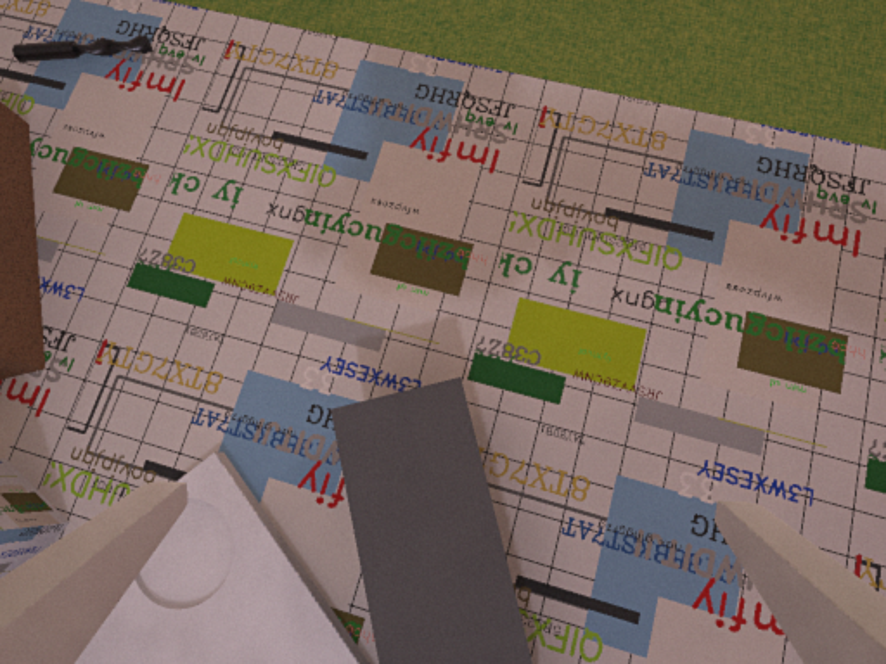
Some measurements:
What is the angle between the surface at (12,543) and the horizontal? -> 90°
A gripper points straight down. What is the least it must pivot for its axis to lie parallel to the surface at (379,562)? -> 90°
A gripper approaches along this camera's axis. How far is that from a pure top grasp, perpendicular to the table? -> 14°
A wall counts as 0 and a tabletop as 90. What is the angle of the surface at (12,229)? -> 0°
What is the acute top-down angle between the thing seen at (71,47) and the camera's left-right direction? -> 2°
